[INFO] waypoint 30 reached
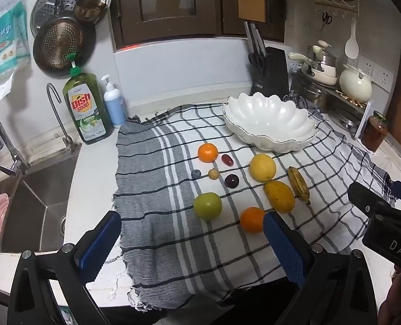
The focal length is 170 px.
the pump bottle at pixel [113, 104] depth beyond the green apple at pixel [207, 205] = 0.195 metres
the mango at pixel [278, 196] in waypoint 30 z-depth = 0.285 metres
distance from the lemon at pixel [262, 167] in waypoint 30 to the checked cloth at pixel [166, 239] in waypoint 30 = 0.222 metres
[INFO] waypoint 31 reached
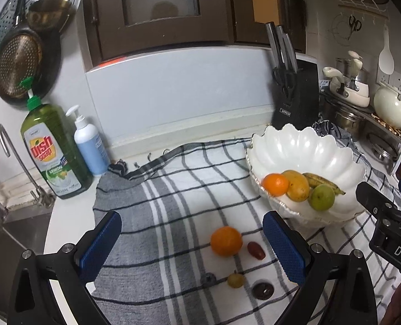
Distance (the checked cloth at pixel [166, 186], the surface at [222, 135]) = 0.236 metres
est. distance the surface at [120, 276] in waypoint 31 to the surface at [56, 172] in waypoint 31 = 0.257 metres
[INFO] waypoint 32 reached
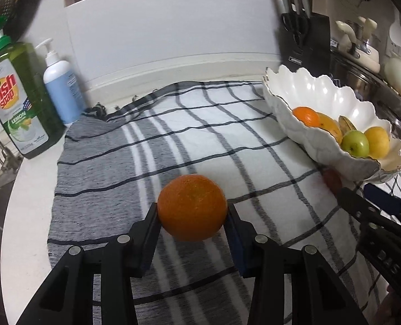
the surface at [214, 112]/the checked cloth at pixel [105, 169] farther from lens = The surface at [214, 112]
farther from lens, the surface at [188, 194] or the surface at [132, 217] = The surface at [132, 217]
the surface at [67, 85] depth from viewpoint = 0.208 metres
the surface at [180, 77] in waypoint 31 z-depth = 0.383 metres
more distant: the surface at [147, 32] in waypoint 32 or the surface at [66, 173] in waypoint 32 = The surface at [147, 32] in waypoint 32
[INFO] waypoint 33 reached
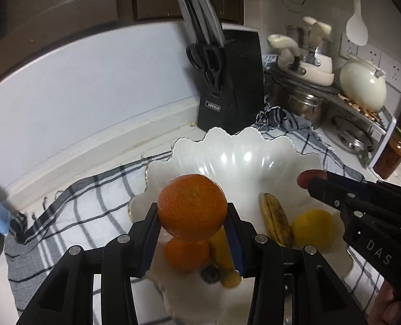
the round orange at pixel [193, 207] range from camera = 0.095 metres
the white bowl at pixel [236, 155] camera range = 0.278 metres
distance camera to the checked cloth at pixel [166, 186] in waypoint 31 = 0.348 metres
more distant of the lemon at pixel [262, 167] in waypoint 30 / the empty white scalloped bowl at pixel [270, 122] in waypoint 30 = The empty white scalloped bowl
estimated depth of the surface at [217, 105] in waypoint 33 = 0.335 metres
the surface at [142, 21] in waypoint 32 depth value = 0.239 metres
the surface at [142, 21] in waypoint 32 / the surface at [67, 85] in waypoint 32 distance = 0.189 metres
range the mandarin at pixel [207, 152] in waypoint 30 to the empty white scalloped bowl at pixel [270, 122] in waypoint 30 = 0.279 metres
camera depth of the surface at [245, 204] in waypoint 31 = 0.300 metres
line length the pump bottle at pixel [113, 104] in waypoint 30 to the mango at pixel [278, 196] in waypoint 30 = 0.513 metres
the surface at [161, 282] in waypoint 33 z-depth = 0.127 metres
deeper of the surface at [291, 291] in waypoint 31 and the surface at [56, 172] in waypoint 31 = The surface at [56, 172] in waypoint 31
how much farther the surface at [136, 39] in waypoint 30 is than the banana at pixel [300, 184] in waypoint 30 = 0.145 metres
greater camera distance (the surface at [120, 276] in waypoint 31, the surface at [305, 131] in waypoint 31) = The surface at [305, 131] in waypoint 31
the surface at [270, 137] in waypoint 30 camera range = 0.472 metres
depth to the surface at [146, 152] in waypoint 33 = 0.344 metres
